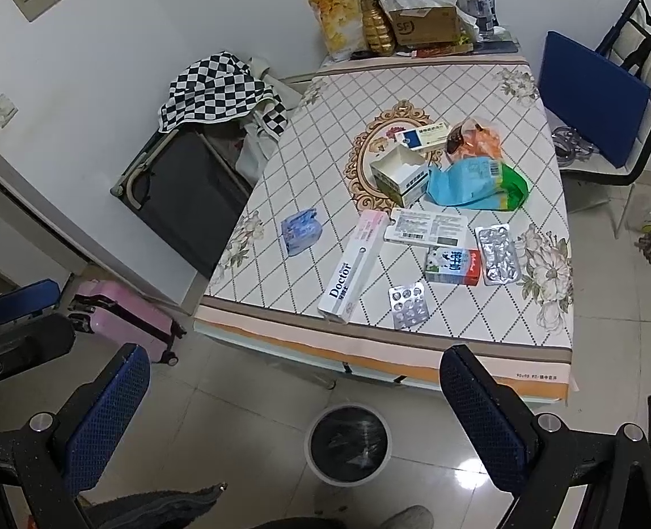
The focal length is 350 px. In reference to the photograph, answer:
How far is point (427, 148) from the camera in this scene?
0.698 metres

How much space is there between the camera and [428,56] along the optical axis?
888 mm

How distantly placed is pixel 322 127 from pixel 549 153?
21.93 inches

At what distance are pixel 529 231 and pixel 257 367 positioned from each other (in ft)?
3.706

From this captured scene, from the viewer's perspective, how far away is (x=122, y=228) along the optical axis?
121.2cm

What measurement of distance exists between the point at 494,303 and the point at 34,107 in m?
1.374

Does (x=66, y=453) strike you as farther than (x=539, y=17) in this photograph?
No

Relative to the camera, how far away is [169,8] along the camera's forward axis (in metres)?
1.111

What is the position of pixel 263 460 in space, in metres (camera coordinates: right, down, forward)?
(-0.213, 0.727, 1.140)

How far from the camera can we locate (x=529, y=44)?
90.6 cm

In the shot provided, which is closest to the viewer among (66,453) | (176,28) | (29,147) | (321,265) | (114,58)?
(66,453)

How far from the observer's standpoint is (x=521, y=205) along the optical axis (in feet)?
1.834

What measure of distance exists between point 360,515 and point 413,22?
5.034 ft

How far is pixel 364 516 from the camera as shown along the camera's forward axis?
37.06 inches

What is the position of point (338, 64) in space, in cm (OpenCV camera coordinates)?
(5.4, -64.5, 100.9)

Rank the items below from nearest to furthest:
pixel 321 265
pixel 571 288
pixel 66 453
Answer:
1. pixel 66 453
2. pixel 571 288
3. pixel 321 265

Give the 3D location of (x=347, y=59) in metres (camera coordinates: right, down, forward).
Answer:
(0.085, -0.673, 1.015)

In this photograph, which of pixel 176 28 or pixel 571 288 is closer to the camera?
pixel 571 288

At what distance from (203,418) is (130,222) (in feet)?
2.811

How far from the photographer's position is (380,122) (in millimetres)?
796

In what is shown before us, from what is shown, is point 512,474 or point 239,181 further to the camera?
point 239,181

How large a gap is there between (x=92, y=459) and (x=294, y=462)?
4.031ft

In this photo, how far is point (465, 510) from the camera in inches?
33.67
